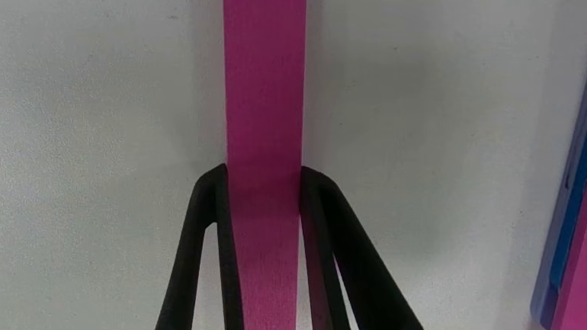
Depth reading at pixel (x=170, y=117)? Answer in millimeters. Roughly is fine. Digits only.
119
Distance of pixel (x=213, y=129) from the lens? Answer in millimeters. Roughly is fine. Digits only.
121
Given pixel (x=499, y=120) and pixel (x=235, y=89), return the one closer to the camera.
pixel (x=235, y=89)
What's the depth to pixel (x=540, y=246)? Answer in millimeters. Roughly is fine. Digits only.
143
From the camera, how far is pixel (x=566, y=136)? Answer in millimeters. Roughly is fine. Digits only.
134
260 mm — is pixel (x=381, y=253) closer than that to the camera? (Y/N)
Y.
